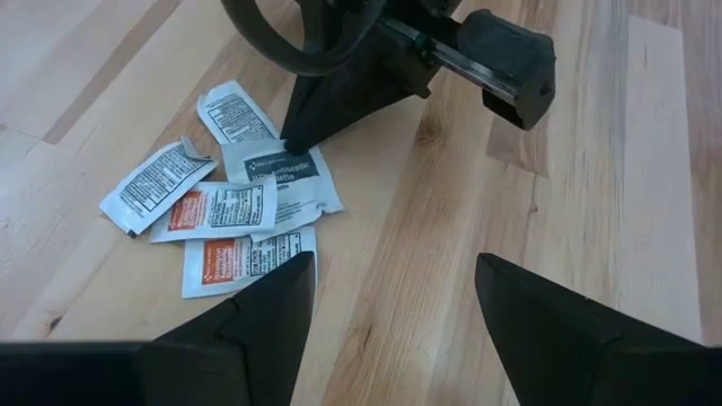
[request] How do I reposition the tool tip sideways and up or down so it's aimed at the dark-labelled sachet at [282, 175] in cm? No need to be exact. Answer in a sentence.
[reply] Translate 5 cm to the left and 0 cm up.
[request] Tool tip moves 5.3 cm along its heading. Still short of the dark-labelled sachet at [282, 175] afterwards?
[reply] Yes.
